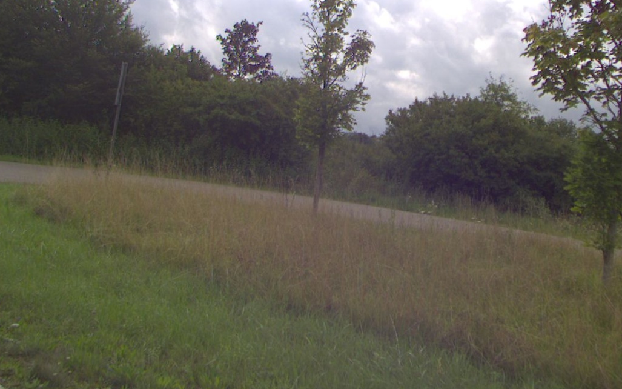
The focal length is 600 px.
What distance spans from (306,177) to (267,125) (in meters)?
2.68

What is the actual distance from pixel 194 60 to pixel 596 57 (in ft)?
76.5

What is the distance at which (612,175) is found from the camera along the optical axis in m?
7.72

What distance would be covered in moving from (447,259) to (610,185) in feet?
7.99

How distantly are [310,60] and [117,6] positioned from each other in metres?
15.9

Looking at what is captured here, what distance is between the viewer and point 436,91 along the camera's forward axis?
2955 centimetres

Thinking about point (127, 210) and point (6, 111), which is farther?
point (6, 111)

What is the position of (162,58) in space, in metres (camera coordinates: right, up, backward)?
(-6.85, 6.07, -27.84)

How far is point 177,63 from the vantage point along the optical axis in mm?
28578

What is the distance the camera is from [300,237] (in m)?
9.04

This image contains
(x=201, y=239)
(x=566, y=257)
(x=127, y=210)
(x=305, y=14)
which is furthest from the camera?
(x=305, y=14)

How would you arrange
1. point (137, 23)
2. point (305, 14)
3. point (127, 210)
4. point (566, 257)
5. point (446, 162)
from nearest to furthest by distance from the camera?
point (127, 210) → point (566, 257) → point (305, 14) → point (446, 162) → point (137, 23)

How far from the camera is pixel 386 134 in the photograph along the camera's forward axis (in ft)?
93.6

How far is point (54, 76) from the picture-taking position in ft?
83.1

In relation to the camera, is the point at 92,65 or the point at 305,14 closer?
the point at 305,14

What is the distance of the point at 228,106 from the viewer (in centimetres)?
2545

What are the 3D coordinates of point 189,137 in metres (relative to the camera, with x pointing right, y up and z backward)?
(-5.40, 2.49, -26.97)

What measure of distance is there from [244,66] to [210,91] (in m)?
7.94

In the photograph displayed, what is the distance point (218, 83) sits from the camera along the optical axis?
27.9 m

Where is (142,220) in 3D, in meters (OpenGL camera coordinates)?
(-2.44, -0.35, -8.99)

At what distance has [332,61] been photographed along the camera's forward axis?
1226cm

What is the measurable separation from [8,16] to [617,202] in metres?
23.8

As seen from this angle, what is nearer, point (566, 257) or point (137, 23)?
point (566, 257)
